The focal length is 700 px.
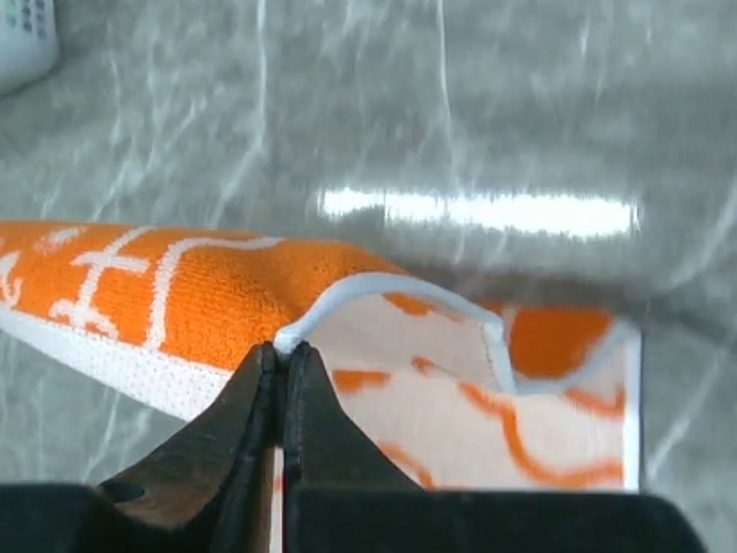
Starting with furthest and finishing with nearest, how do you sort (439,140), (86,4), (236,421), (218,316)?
(86,4) → (439,140) → (218,316) → (236,421)

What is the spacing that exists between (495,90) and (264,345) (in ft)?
0.718

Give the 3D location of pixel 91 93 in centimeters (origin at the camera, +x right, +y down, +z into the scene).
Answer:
(-18.9, -12.5, 46.3)

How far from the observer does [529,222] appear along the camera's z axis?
31.5cm

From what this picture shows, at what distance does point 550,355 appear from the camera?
11.84 inches

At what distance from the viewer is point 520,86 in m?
0.316

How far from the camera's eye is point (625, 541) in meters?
0.033

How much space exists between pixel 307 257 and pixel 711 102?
189mm

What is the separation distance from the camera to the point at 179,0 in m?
0.421

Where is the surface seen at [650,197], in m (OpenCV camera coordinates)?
(0.112, -0.032, 0.290)

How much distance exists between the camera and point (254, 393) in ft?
0.364

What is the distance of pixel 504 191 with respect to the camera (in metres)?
0.321

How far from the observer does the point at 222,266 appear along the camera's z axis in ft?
0.568

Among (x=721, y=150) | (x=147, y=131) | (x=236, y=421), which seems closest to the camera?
(x=236, y=421)

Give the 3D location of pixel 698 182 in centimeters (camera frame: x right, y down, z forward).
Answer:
(12.7, -3.6, 28.1)

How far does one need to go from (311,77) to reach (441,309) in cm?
21.5

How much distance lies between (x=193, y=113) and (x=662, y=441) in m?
0.304

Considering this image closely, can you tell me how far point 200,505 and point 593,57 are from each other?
0.925 ft

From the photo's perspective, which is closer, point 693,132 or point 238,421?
point 238,421

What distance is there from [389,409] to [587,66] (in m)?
0.180

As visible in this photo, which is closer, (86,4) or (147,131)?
(147,131)

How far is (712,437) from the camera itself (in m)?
0.280

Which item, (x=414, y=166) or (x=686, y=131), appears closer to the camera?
(x=686, y=131)
